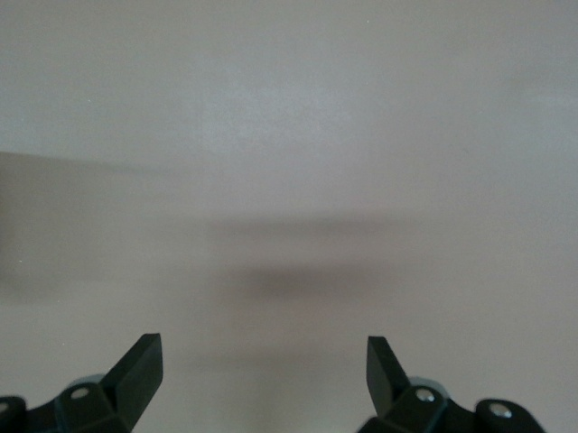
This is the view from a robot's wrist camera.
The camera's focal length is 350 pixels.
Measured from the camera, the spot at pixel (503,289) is fifty-three centimetres away.
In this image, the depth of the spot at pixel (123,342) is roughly fifty-two centimetres.
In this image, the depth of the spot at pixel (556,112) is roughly forty-nine centimetres.
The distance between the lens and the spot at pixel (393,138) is forty-nine centimetres.
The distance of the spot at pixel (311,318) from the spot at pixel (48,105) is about forty-eight centimetres.
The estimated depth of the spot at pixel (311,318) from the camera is fifty-three centimetres.
